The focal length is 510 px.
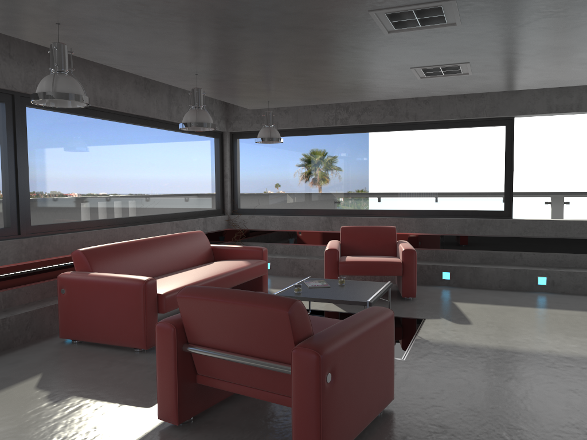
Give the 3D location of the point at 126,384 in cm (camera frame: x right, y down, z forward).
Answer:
(-125, 124, 381)

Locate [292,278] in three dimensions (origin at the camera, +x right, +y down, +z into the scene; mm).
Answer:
(-14, 941, 8141)

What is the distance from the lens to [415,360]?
429 cm

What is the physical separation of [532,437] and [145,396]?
252 cm

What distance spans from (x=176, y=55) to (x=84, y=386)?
9.31 feet

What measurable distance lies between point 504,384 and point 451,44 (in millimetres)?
2728

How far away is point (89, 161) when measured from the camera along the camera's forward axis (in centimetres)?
621

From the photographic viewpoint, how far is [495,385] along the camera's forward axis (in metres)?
3.74

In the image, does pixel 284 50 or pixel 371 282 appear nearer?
pixel 284 50

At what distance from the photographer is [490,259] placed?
7.55 metres

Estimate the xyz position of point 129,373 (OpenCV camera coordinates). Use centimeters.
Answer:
(-131, 122, 405)

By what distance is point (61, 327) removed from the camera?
485 cm

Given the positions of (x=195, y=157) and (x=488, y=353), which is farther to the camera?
(x=195, y=157)

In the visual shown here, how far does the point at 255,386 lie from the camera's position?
293 centimetres

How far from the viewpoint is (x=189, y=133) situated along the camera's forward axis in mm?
8207

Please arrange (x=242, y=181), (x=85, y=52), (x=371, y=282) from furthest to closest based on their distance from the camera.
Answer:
(x=242, y=181) → (x=371, y=282) → (x=85, y=52)

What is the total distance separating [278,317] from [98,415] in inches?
61.5

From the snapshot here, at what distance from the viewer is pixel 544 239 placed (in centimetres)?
727

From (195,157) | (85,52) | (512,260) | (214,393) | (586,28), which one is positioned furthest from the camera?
(195,157)

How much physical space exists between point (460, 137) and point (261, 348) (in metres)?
6.01

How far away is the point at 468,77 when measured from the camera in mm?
5540

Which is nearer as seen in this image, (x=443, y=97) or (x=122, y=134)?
(x=122, y=134)

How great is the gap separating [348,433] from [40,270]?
4010mm
